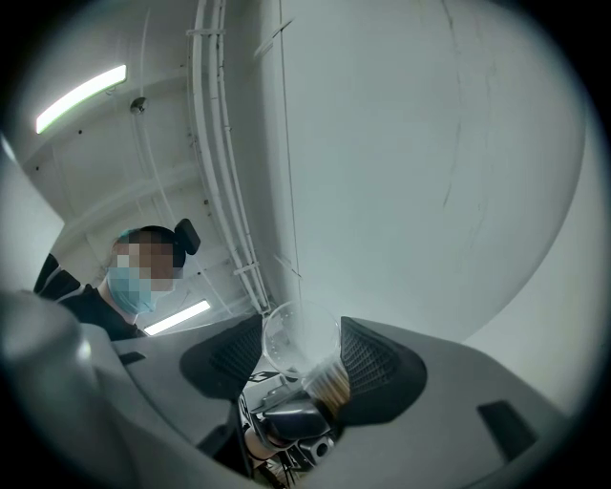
For the point at (299, 216) versus the point at (291, 269), the deeper object is the point at (291, 269).
The point at (222, 194) and the point at (291, 269) are 1.23 meters apart.
Of the point at (278, 269) and the point at (353, 309), the one farther from the camera is the point at (278, 269).
From where the picture was taken, the point at (432, 238) is about 0.49 meters away.
The camera sees the point at (358, 309) at a depth of 1.05 meters.
The z-distance from the camera to the point at (222, 194) is 1.42 meters.
The distance separating the point at (432, 238) and the point at (278, 269) is roughly 2.11 meters.
